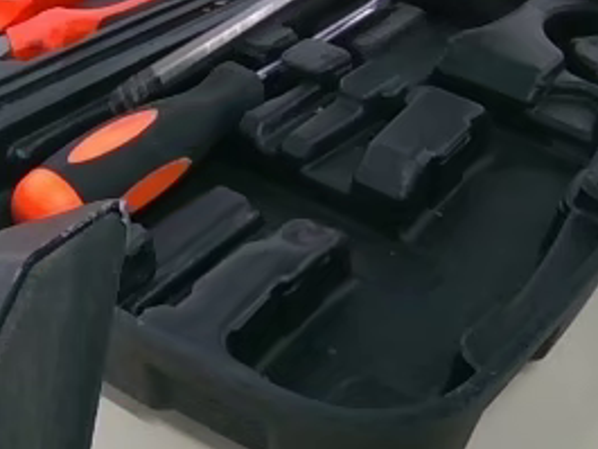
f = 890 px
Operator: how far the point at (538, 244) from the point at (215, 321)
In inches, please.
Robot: It comes to 3.6 in.
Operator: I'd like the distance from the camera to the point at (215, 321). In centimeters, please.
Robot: About 18.1 cm from the camera.
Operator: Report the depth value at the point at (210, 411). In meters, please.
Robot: About 0.172 m.
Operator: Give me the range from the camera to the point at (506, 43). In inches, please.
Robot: Looks like 11.2 in.
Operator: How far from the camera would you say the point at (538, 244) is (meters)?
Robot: That's 0.228 m.
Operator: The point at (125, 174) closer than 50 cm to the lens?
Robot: Yep
